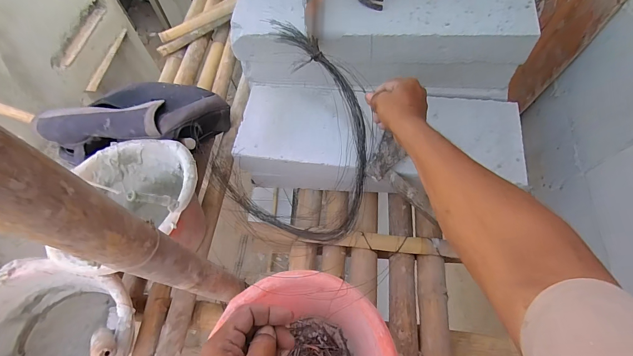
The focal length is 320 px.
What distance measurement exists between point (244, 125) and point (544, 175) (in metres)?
0.725

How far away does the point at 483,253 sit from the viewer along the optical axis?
1.051ft

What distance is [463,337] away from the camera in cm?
68.5

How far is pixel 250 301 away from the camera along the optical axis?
506mm

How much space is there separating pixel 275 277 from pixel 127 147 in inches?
17.96

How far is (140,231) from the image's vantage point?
33.1cm

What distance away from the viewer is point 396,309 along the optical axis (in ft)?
2.203

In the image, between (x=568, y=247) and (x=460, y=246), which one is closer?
(x=568, y=247)

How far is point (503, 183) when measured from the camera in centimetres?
34.8

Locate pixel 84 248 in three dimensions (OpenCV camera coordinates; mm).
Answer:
(-200, 61, 274)

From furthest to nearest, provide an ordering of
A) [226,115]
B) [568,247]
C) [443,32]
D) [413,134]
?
[226,115] → [443,32] → [413,134] → [568,247]

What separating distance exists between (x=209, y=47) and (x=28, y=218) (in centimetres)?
101.8

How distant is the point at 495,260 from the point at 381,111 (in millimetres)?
272

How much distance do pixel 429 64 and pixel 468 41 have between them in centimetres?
8.3

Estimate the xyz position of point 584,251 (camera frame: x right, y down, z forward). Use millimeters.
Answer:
(229, 62, 271)

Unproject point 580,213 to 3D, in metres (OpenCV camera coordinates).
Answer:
(0.539, 0.072, 0.646)

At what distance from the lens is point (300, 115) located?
2.381 feet

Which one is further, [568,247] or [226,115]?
[226,115]

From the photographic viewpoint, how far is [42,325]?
2.145ft

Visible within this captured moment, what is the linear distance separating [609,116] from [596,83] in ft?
0.258

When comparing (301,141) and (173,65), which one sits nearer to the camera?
(301,141)

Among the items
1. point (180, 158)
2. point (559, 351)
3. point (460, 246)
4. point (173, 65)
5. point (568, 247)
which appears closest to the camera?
point (559, 351)

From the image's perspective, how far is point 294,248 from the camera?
746 mm
